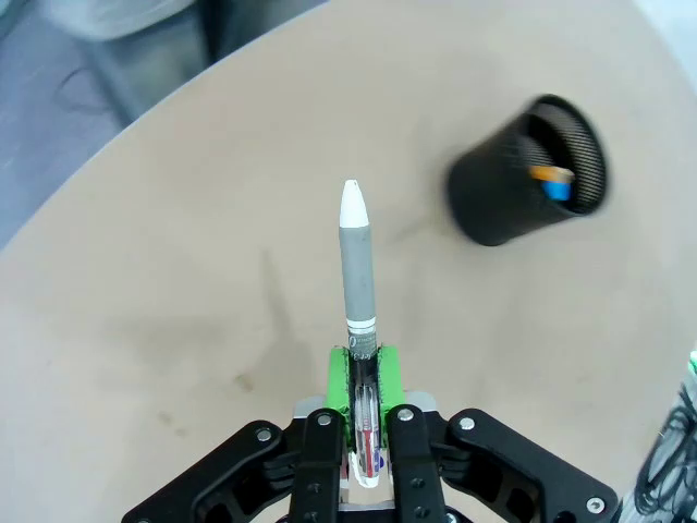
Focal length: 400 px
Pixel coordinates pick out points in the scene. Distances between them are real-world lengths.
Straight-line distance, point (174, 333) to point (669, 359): 50.7 centimetres.
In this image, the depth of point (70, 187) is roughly 22.1 centimetres.
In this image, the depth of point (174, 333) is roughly 23.1 centimetres.
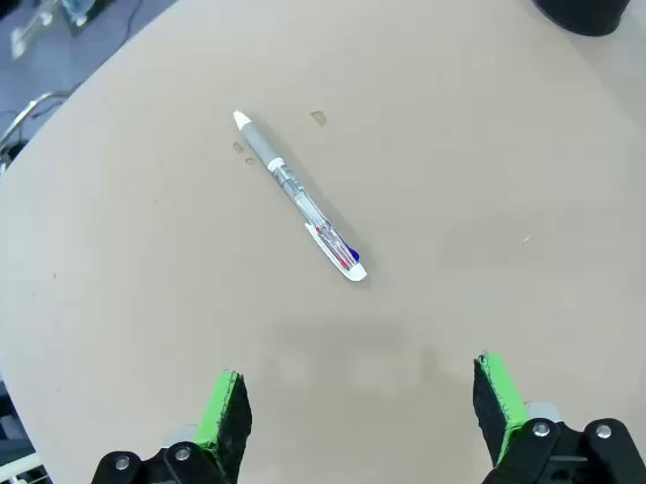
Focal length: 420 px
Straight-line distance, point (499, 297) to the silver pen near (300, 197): 13.3 centimetres.
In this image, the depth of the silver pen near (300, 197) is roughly 25.6 centimetres.
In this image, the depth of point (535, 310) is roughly 22.4 centimetres.
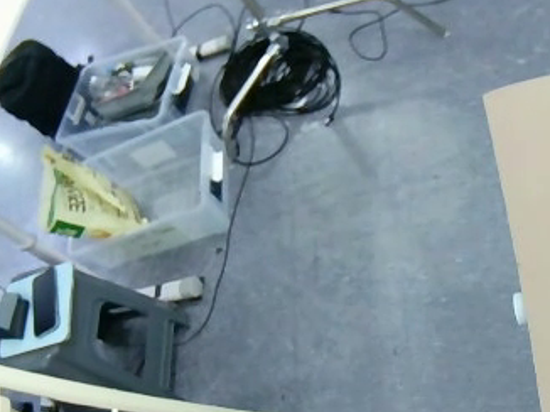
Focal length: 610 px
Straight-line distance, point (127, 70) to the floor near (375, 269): 127.7 centimetres.
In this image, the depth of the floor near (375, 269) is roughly 151.2 centimetres.
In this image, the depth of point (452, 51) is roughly 172.7 centimetres.
